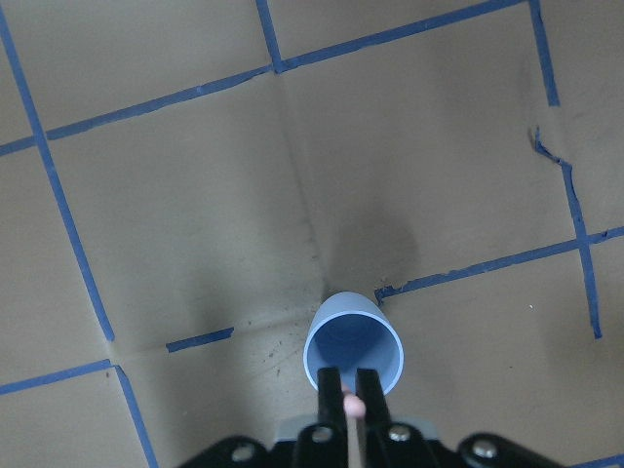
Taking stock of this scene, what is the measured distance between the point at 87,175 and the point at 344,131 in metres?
0.257

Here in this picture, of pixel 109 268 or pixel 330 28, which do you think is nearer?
pixel 330 28

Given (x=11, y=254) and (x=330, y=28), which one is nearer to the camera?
(x=330, y=28)

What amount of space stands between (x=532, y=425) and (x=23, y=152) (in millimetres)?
585

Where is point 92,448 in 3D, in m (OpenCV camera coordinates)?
(-0.246, 0.237, 0.488)

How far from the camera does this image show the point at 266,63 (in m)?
0.422

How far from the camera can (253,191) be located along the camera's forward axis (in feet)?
1.445

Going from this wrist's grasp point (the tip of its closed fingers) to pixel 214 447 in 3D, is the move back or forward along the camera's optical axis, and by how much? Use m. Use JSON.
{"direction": "back", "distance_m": 0.051}

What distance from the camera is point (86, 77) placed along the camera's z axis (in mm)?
429

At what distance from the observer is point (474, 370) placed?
45.9cm

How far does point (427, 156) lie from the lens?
0.429 metres

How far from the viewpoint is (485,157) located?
428 millimetres

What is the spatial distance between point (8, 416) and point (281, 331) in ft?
1.040

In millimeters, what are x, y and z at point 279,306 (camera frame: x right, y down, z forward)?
(-39, 77, 457)

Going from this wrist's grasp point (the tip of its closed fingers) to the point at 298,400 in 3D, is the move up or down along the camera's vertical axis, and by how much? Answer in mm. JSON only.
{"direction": "down", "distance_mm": 117}

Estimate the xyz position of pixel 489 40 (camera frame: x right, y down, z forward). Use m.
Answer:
(0.158, -0.175, 0.412)

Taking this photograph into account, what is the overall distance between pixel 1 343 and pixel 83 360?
0.090 meters

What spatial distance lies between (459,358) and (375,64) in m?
0.301

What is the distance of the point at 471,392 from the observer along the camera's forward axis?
18.22 inches

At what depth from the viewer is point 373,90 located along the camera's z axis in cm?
42.2

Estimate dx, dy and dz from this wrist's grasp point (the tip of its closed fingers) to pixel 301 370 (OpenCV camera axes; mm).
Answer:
(-28, 85, 307)

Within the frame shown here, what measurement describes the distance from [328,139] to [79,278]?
0.948ft

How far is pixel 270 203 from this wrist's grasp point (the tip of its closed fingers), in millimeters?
301

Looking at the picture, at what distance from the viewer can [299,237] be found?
1.462ft
